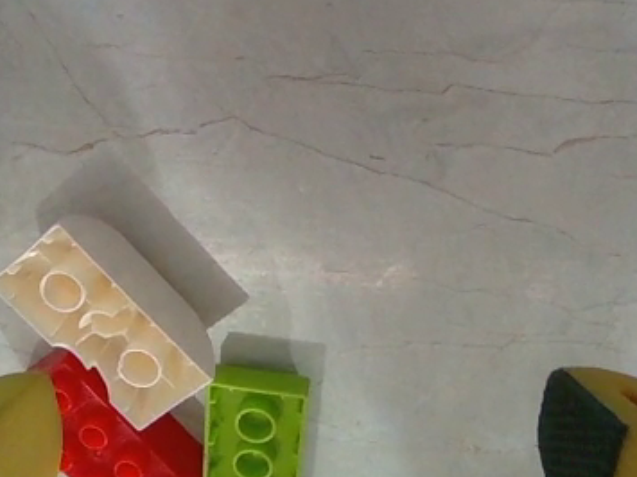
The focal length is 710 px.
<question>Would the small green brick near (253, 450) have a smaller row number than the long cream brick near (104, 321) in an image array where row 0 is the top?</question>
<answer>No</answer>
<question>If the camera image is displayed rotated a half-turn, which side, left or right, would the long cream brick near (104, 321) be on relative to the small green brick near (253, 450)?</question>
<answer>Right</answer>
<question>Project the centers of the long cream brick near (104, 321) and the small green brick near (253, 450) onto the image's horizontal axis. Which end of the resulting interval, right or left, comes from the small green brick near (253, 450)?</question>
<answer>Right</answer>
